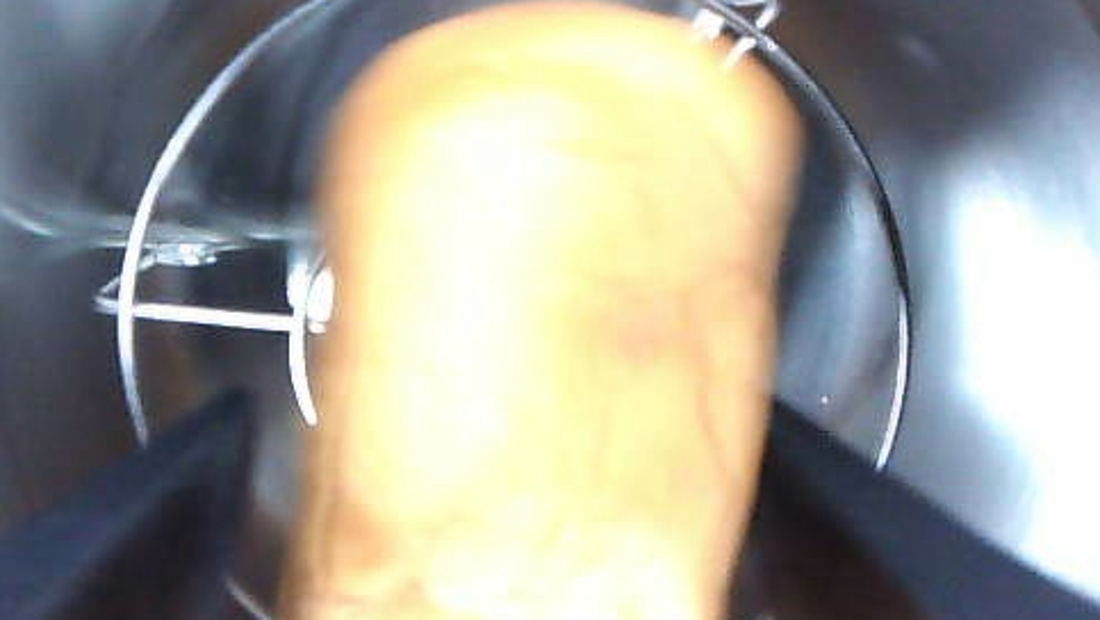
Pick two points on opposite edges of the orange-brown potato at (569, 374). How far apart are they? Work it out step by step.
Physical size ≈ 4.4 cm
Edge pixels: (320, 349), (769, 395)
Size in pixels = √((769 - 320)² + (395 - 349)²) = 451 px
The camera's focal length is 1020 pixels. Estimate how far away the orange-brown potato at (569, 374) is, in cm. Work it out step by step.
Depth = focal length · physical size / size in pixels = 1020 · 4.4 / 451 = 10.0 cm
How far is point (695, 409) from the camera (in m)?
0.09
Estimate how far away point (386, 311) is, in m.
0.09
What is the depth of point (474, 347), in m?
0.09
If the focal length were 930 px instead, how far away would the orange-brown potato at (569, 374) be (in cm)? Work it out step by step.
Depth = focal length · physical size / size in pixels = 930 · 4.4 / 451 = 9.1 cm
